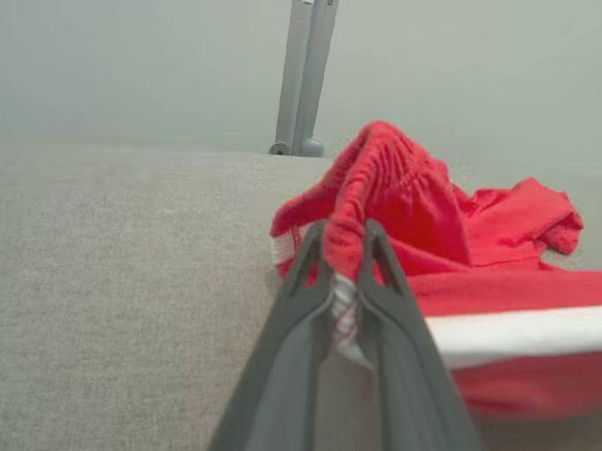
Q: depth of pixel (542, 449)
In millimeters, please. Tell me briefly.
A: Pixel (542, 449) is at a depth of 197 millimeters.
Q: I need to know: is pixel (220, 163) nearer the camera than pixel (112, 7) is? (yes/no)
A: Yes
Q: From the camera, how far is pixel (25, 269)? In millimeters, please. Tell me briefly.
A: The distance between the lens and pixel (25, 269) is 244 millimeters.
